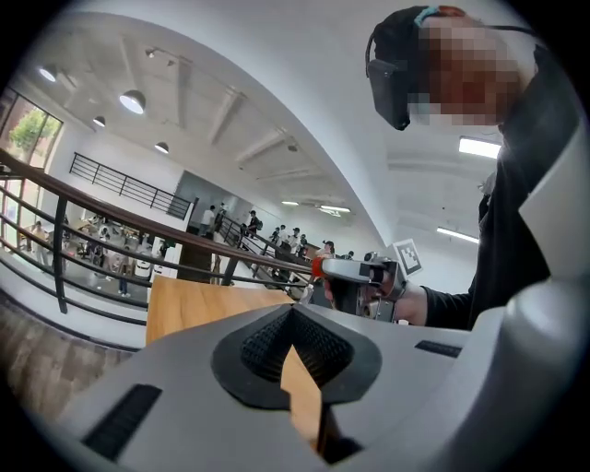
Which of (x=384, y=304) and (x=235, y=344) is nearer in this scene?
(x=235, y=344)

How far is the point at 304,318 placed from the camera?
9.0 cm

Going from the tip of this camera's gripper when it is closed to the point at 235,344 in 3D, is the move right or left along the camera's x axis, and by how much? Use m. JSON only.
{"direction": "left", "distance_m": 0.039}

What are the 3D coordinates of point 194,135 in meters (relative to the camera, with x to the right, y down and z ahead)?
(-2.661, -2.712, 2.764)

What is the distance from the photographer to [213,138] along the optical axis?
9.349 ft

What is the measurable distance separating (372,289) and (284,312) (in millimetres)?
180

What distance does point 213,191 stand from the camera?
3.847m

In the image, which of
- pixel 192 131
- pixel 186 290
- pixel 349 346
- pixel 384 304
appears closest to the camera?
pixel 349 346

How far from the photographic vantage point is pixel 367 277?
198 mm

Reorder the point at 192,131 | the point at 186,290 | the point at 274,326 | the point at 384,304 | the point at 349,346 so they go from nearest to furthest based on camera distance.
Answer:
the point at 349,346
the point at 274,326
the point at 384,304
the point at 186,290
the point at 192,131

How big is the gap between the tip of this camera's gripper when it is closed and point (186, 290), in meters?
0.668

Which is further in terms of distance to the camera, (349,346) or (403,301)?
(403,301)

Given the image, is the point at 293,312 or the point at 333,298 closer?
the point at 293,312

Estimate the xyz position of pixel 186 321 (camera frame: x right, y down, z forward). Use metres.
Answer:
(-0.379, 0.296, 0.373)

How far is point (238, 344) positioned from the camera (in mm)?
60

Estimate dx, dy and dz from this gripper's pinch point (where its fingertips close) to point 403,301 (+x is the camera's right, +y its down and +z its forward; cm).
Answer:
(18.6, 6.3, 9.0)

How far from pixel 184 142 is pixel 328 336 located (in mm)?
4654

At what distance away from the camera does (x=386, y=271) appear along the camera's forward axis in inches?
8.12

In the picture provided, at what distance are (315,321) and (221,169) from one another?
464.6cm

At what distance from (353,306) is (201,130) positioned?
168.59 inches

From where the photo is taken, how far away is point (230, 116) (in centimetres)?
206.3

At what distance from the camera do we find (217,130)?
8.212 ft

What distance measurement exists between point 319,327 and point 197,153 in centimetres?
462.4

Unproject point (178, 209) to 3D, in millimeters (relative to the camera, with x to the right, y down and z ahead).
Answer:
(-3285, -781, 3241)

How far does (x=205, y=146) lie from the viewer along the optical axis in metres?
3.061

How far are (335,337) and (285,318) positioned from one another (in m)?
0.041

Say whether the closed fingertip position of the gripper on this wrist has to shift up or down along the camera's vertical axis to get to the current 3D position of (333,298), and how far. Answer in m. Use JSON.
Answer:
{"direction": "down", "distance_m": 0.056}
